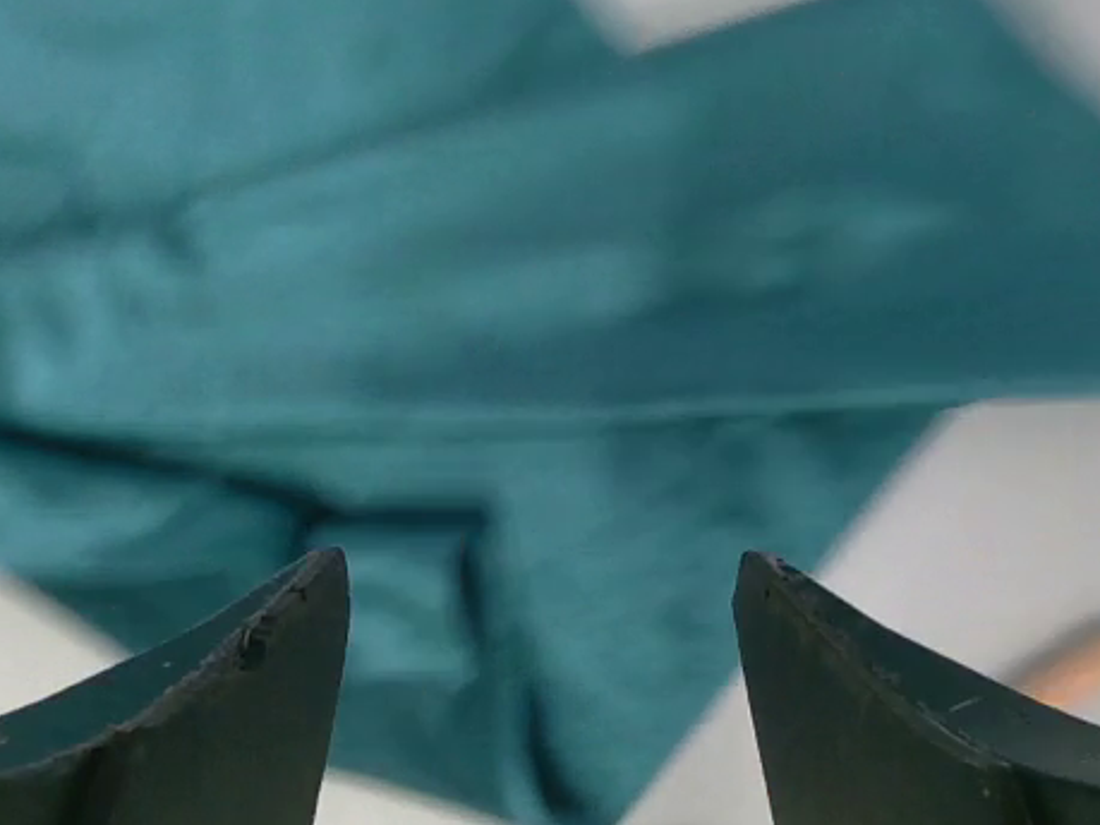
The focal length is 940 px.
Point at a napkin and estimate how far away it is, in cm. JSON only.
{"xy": [490, 315], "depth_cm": 27.6}
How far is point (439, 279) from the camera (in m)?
0.280
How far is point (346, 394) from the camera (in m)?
0.296
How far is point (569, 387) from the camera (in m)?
0.278
